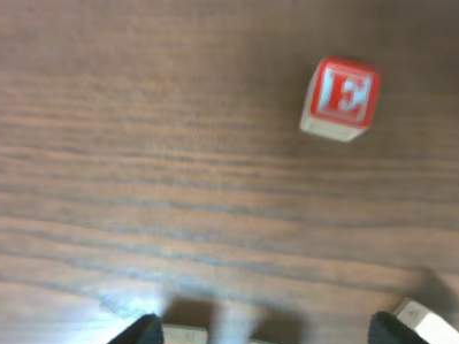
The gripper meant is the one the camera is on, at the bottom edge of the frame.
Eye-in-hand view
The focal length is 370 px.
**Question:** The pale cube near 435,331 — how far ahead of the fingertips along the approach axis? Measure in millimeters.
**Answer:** 66 mm

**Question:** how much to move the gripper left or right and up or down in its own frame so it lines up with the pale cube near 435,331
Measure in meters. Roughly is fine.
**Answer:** Right 0.08 m / down 0.06 m

